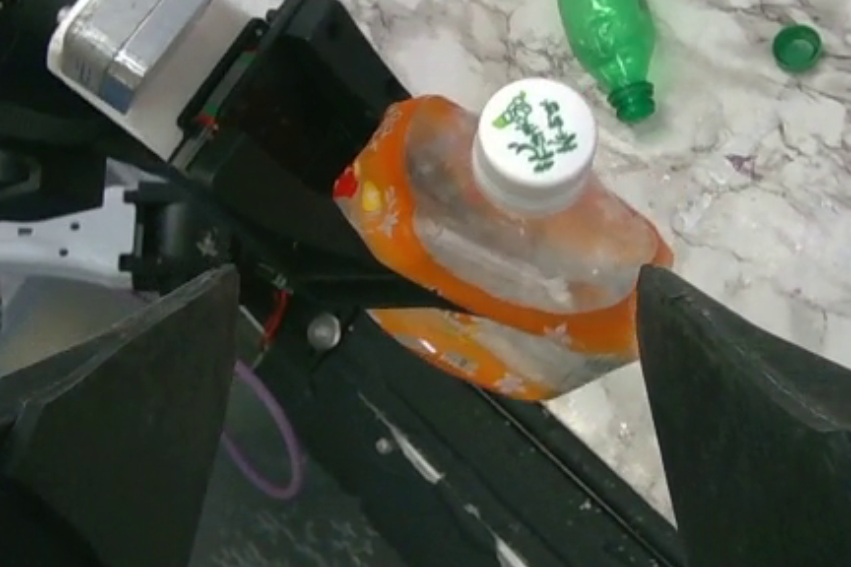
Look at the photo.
To line up with the white cap seen at (534, 144), does the gripper go right or left? Answer in JSON.
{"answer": "right"}
Is it more than 20 cm in a straight line from the gripper's fingertips to the green bottle seen at (609, 26)? Answer in JSON.
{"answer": true}
The white cap seen at (534, 144) stays put while the green bottle seen at (609, 26) is moved to it. Is that move closer to the camera or farther from the camera? Answer in JSON.
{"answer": "closer"}
To end up at the white cap seen at (534, 144), should the green cap seen at (798, 46) be nudged left or right? Answer in JSON.
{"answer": "left"}
Is the green cap seen at (798, 46) at a smaller or larger distance from the camera than the wide orange bottle seen at (540, 262)? Say closer or farther. Answer in JSON.
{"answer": "farther"}
Assume the wide orange bottle seen at (540, 262) stays where it is. Does the gripper need to move right to align with it? Answer in JSON.
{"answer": true}
Up or down in the image: which way must the green cap seen at (798, 46) move to reach the white cap seen at (534, 144)? Answer in JSON.
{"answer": "down"}
